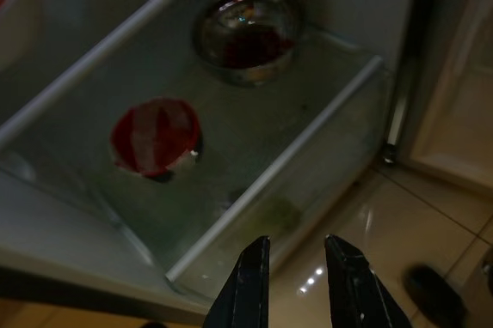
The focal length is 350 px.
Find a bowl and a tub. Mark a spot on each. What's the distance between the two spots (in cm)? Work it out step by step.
Bowl: pixel (248, 39), depth ≈ 54.2 cm
Tub: pixel (154, 138), depth ≈ 49.0 cm
Offset across the image ≈ 20.8 cm
Depth offset = 54.2 − 49.0 = 5.2 cm
Distance = √(offset across the image² + depth offset²) = √(20.8² + 5.2²) = 21.4 cm
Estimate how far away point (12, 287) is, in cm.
21.4
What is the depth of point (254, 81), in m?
0.54
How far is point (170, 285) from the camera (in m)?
0.44
